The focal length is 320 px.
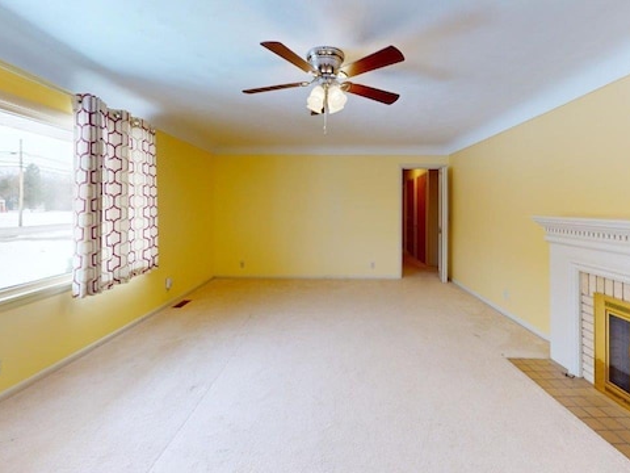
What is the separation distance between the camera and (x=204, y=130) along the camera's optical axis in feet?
14.7

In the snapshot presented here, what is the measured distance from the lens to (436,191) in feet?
20.6

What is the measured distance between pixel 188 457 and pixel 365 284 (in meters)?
3.82

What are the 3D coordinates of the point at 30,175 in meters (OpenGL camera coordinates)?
(-2.05, 0.44, -2.48)

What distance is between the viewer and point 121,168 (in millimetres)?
2983

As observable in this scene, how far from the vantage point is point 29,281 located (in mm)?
2426

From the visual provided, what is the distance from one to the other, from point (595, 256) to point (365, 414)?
190cm

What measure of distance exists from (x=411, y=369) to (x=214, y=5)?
265cm

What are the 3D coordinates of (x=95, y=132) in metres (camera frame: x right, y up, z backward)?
(-1.69, 0.81, -2.61)

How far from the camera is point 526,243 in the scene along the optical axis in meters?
3.15

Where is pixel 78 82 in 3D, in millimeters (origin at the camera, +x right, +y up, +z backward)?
(-1858, 1219, -2674)

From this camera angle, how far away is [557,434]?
65.2 inches

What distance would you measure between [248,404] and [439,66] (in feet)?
8.92

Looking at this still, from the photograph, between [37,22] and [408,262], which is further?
[408,262]

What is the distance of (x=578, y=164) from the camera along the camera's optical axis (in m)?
2.47

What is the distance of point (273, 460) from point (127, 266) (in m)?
2.31

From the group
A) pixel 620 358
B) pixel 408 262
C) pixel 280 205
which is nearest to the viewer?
pixel 620 358

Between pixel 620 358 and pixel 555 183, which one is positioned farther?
pixel 555 183

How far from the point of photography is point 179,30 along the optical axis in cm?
202

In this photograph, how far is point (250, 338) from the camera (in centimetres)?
308

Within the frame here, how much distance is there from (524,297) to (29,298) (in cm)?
421

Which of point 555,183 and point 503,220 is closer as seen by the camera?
point 555,183

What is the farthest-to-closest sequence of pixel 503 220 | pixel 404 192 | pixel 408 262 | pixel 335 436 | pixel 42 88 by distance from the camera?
pixel 404 192, pixel 408 262, pixel 503 220, pixel 42 88, pixel 335 436
